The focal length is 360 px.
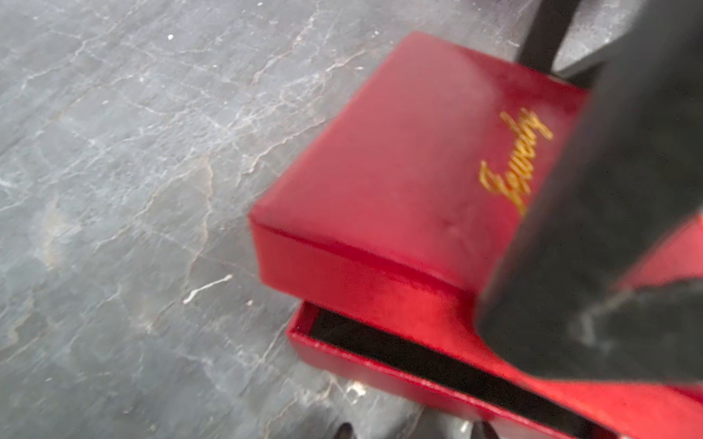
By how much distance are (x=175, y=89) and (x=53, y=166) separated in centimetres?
5.1

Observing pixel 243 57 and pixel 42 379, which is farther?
pixel 243 57

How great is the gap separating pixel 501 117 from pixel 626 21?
20.0cm

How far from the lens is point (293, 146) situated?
15.6 cm

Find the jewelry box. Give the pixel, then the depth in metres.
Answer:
[458, 401], 0.082 metres

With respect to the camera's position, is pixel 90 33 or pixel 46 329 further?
pixel 90 33

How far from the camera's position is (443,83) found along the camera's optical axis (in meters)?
0.092

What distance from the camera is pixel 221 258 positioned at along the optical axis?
0.435 feet

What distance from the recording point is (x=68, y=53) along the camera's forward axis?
18.2cm

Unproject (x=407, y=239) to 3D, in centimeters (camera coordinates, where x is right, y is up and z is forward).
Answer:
(1.0, -0.3, 6.0)

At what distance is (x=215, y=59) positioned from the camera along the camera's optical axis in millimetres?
181

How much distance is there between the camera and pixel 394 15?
20.1cm

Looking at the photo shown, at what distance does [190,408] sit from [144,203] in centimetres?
7.0

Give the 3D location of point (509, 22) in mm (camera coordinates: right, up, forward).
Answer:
(93, 108, 200)

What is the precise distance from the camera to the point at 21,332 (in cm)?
12.3

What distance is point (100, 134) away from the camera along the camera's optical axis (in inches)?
6.28

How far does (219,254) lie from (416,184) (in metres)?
0.088
